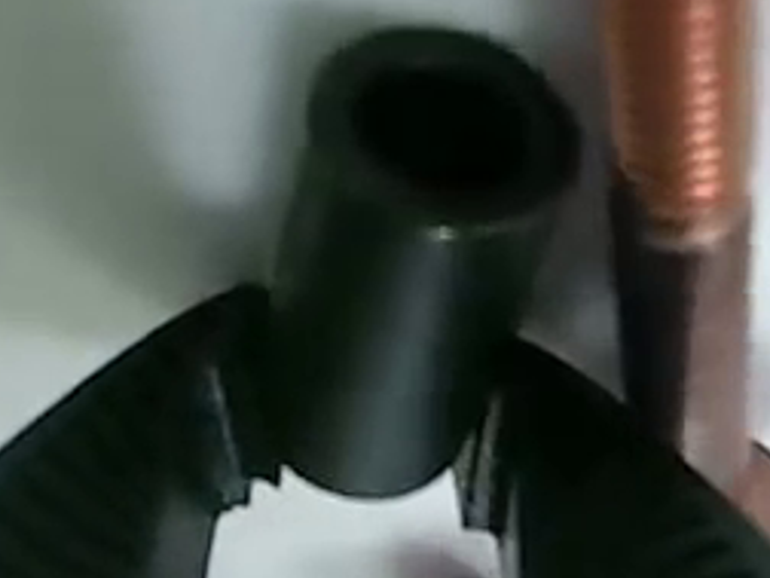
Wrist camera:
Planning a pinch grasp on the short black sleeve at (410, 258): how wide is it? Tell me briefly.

Somewhere near 19 mm.

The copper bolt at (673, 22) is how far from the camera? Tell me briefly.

Somewhere near 88 mm.

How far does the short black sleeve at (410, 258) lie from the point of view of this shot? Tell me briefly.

97 mm or so.

